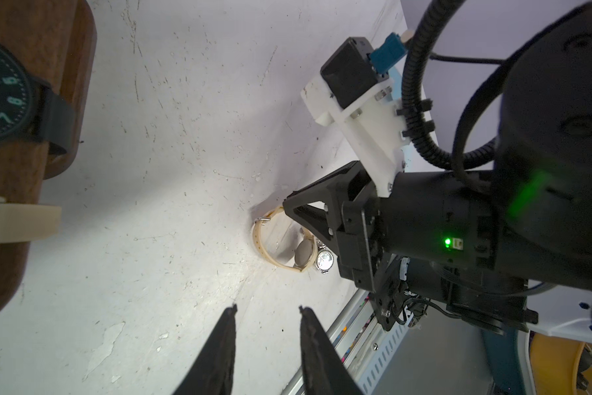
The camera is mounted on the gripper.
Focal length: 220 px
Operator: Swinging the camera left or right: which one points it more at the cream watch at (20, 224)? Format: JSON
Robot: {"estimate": "left"}
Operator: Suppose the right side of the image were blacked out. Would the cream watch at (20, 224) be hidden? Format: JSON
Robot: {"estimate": "no"}
